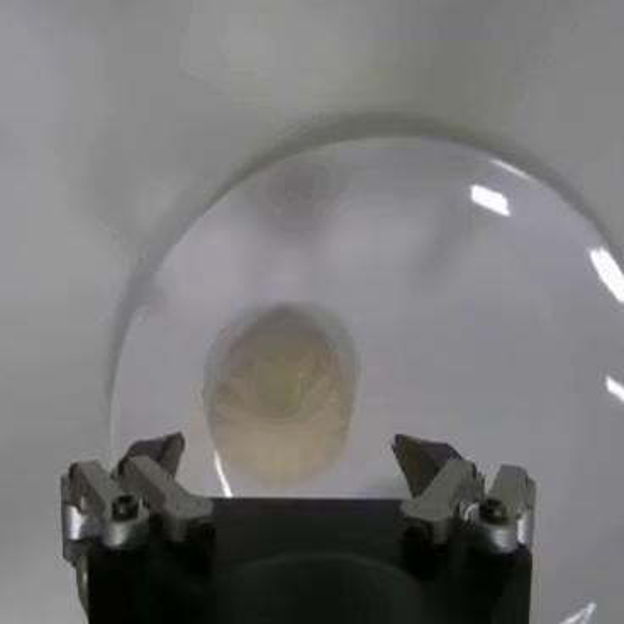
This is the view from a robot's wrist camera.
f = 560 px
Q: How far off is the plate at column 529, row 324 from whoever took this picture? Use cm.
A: About 33 cm
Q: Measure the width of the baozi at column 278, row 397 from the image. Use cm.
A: About 8 cm
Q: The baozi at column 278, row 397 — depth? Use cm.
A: About 28 cm
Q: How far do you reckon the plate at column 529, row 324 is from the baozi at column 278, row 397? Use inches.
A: About 6 in
